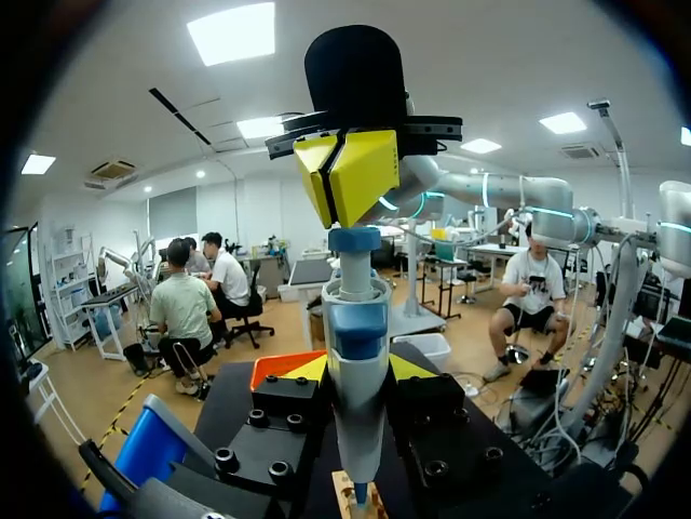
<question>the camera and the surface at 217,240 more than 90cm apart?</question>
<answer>yes</answer>
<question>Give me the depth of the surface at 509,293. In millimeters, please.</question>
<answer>about 1402mm</answer>
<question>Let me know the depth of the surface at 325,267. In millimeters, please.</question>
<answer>about 2337mm</answer>
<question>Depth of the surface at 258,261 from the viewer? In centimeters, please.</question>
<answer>about 356.7cm</answer>
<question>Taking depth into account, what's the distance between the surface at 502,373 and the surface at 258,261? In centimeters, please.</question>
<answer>about 365.2cm</answer>
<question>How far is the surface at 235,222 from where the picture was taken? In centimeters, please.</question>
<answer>about 471.0cm</answer>
